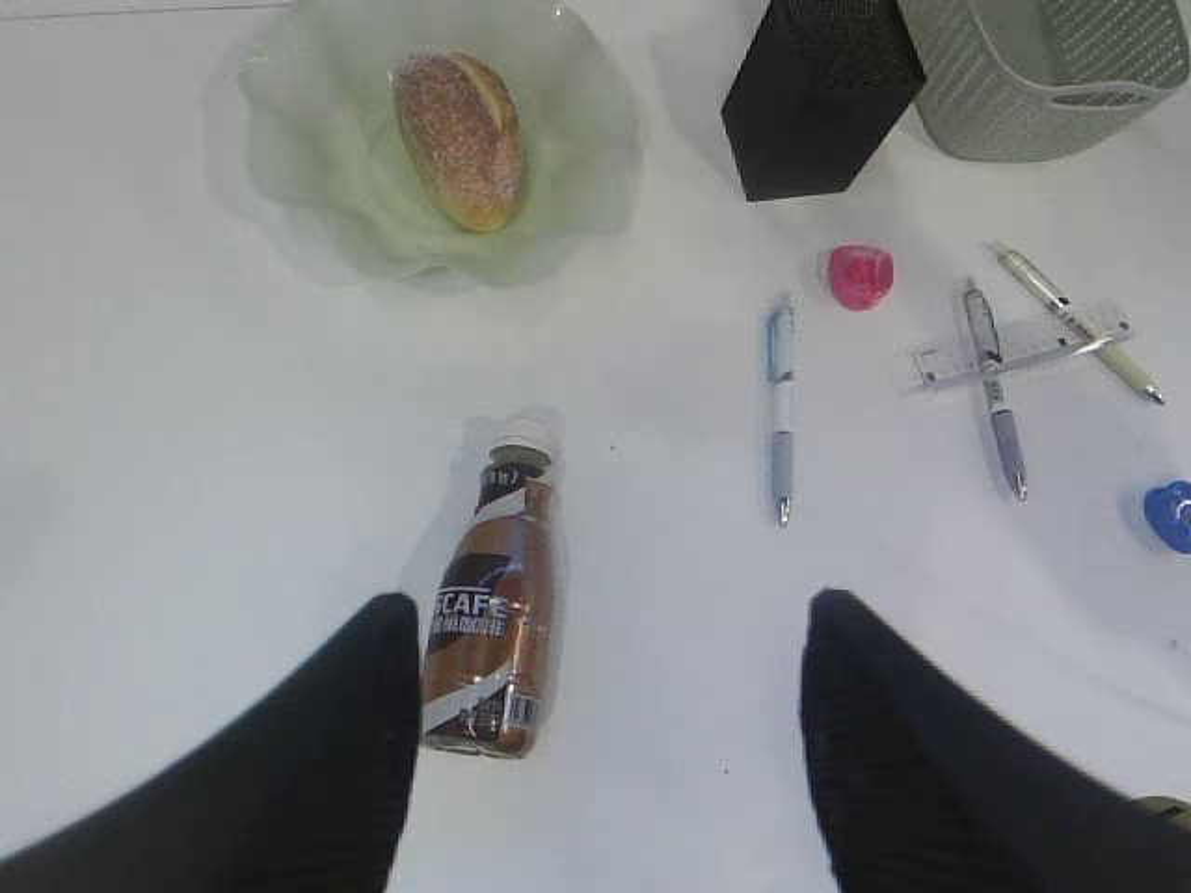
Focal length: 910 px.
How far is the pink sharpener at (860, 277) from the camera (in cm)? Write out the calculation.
True size: about 4.0 cm
Edge pixels: (860, 246), (860, 309)
Size in pixels = 309 - 246 = 63 px
Distance from the camera = focal length * true size / size in pixels = 910 * 4.0 / 63 = 57.8 cm
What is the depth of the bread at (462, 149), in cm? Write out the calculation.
True size: about 9.6 cm
Edge pixels: (446, 55), (476, 229)
Size in pixels = sqrt((476 - 446)^2 + (229 - 55)^2) = 177 px
Distance from the camera = focal length * true size / size in pixels = 910 * 9.6 / 177 = 49.4 cm
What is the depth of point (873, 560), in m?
0.524
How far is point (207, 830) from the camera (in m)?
0.069
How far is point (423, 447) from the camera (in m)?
0.499
